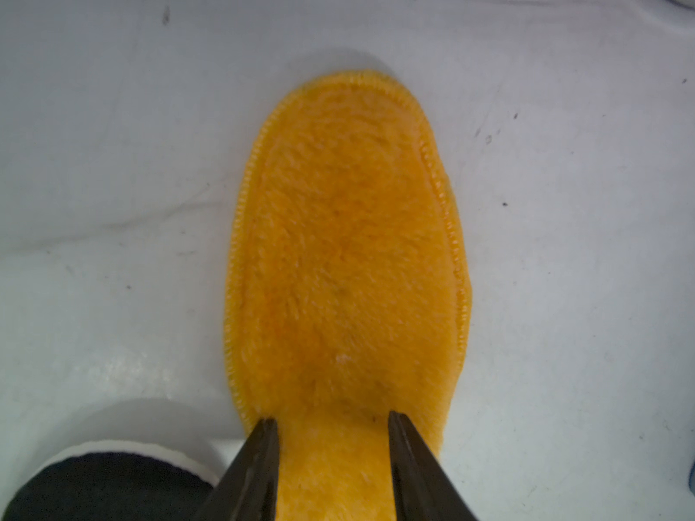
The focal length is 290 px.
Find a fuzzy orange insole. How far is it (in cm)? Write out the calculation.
Location: (347, 305)
Opposite edges: (226, 296), (470, 296)
Size in the image = 470 - 226 = 244 px
Real size: about 7.9 cm
Distance = focal length * real size / size in the image = 290 * 7.9 / 244 = 9.4 cm
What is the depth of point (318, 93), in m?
0.08
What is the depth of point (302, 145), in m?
0.08
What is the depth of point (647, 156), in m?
0.12
